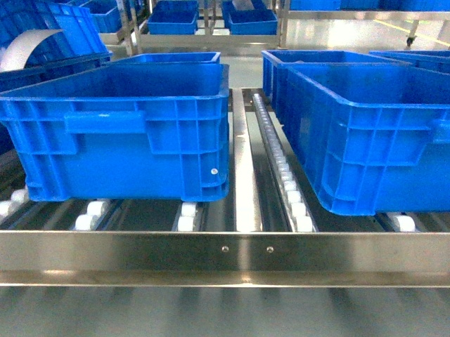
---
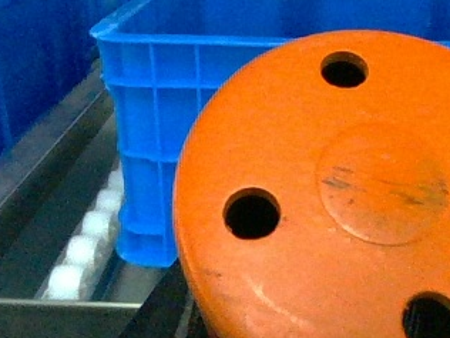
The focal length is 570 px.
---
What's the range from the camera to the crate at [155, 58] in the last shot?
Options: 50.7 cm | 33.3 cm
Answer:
33.3 cm
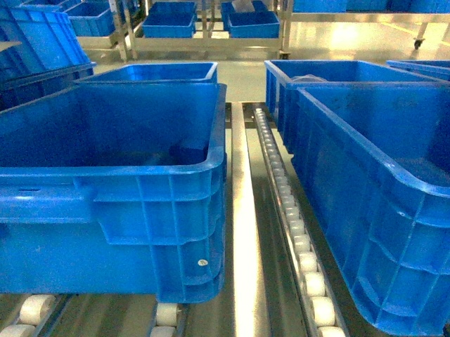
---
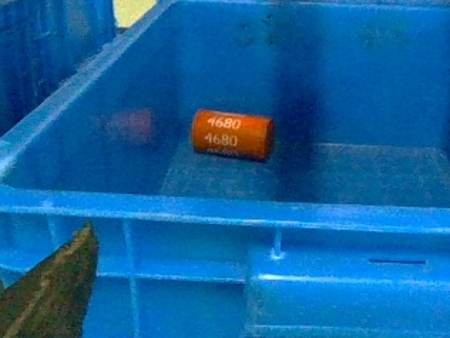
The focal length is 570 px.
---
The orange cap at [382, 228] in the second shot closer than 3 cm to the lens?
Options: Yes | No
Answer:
No
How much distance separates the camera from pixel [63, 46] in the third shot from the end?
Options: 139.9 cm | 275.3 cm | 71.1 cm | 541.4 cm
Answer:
71.1 cm
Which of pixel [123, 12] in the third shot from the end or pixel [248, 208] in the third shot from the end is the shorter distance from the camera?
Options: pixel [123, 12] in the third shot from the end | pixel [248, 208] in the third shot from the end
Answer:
pixel [248, 208] in the third shot from the end
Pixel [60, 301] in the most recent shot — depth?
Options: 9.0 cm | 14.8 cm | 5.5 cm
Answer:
9.0 cm
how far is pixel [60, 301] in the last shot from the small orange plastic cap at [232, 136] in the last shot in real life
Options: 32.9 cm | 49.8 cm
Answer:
49.8 cm
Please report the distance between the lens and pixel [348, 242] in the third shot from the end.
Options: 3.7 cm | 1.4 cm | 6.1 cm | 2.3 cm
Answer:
6.1 cm
